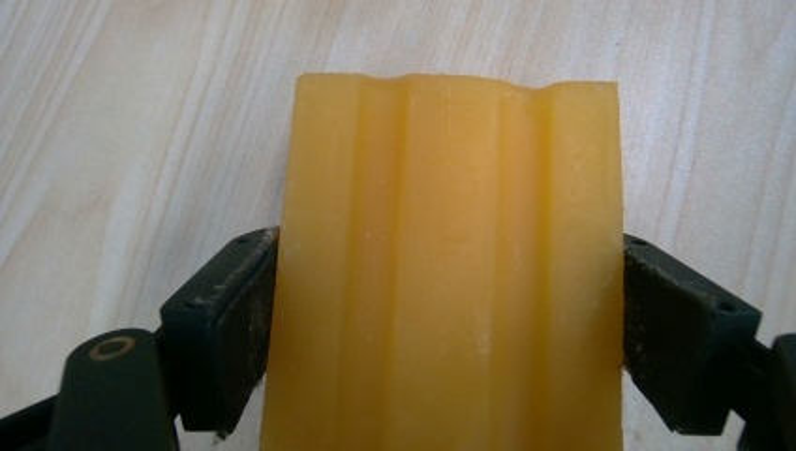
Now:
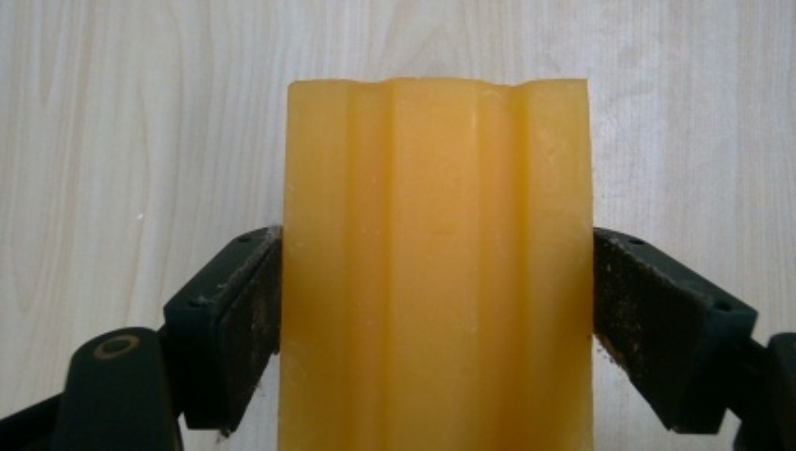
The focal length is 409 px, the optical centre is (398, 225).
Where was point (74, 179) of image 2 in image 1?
out of view
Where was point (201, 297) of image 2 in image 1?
on the gripper
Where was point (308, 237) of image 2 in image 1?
moved
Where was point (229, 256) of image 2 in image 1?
on the gripper
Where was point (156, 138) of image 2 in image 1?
out of view
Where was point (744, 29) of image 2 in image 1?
out of view
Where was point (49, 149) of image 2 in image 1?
out of view
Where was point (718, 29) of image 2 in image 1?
out of view
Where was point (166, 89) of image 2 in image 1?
out of view
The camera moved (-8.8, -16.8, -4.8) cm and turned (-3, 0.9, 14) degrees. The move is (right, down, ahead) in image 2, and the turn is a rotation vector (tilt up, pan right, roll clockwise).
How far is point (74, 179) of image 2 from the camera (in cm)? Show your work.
In image 1: out of view, so can't triangulate
Estimated depth ≈ 19.0 cm
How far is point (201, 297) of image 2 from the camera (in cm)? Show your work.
In image 1: it moves with the camera, so can't triangulate
Estimated depth ≈ 6.6 cm
